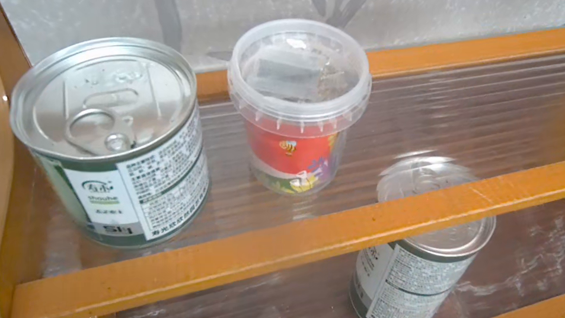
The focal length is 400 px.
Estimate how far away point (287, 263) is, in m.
0.20
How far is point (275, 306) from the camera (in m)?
0.34
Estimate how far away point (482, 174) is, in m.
0.26
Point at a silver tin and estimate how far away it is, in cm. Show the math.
Location: (105, 104)
Edge pixels: (52, 185), (196, 87)
Apparent size = sqrt((196 - 52)^2 + (185 - 87)^2) = 174 px
True size: about 7.1 cm
Depth = focal length * true size / apparent size = 400 * 7.1 / 174 = 16.3 cm
